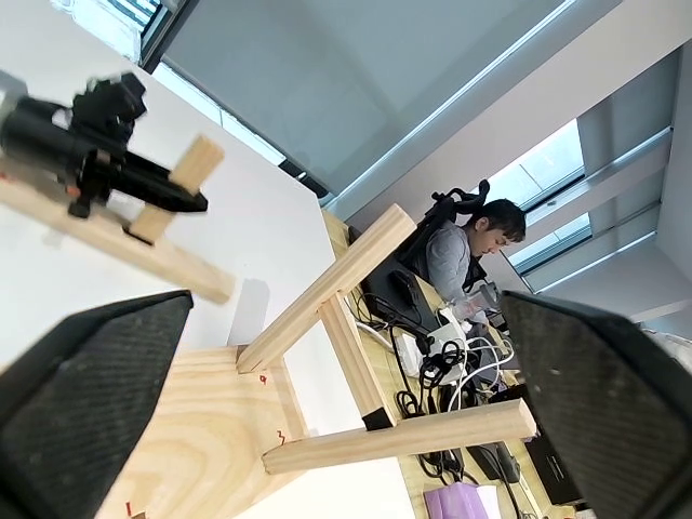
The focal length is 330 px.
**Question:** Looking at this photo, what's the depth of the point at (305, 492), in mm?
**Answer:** Roughly 329mm

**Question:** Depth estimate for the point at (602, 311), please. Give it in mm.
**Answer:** Roughly 64mm

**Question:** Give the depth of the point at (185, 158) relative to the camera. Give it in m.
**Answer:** Roughly 0.318m

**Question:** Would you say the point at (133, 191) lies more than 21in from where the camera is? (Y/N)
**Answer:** N

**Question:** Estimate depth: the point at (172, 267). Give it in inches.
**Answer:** Roughly 13.6in

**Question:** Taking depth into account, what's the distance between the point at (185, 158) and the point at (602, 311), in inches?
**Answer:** Roughly 13.7in

